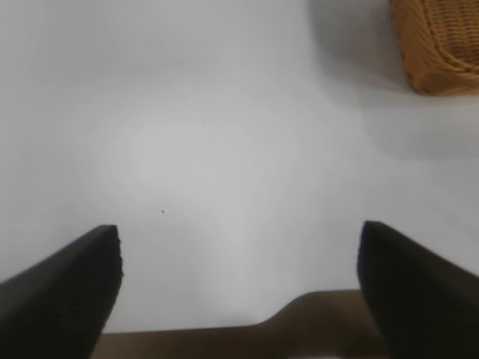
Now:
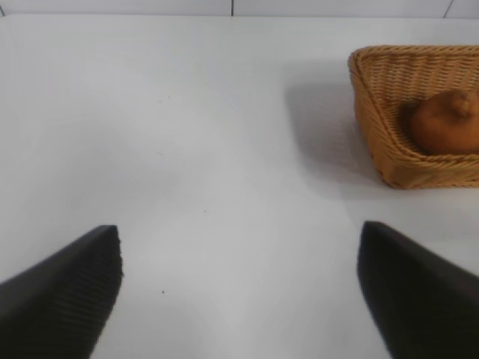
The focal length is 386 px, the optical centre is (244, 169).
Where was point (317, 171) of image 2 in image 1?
[335, 72]
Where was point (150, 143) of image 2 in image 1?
[139, 32]
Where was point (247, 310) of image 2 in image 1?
[250, 229]
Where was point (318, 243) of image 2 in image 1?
[330, 158]
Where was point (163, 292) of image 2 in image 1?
[162, 211]
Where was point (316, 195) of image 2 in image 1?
[331, 102]
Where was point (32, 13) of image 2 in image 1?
out of view
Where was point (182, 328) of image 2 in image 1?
[183, 247]
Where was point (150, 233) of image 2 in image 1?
[145, 145]
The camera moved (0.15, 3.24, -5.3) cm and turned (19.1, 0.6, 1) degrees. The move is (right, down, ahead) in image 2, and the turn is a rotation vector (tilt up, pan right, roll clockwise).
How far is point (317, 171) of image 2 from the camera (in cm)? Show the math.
Match in image 1: (335, 72)
Lens distortion: small
With the camera's turn undone = (335, 72) rotated by (-19.1, -0.6, -1) degrees = (328, 201)
Shift in y = 201 − 171 = 30 px
Pixels from centre = 201 − 169 = 32 px
Depth = (focal length × move down − pixels from centre × move ahead) / shift = (386 × 3.24 − 32 × (-5.3)) / 30 = (1250.64 − (-169.6)) / 30 = 1420.24 / 30 = 47.3 cm
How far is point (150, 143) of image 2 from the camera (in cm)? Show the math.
Match in image 1: (139, 32)
Lens distortion: small
With the camera's turn undone = (139, 32) rotated by (-19.1, -0.6, -1) degrees = (140, 168)
Shift in y = 168 − 143 = 25 px
Pixels from centre = 168 − 169 = -1 px
Depth = (focal length × move down − pixels from centre × move ahead) / shift = (386 × 3.24 − (-1) × (-5.3)) / 25 = (1250.64 − 5.3) / 25 = 1245.34 / 25 = 49.8 cm
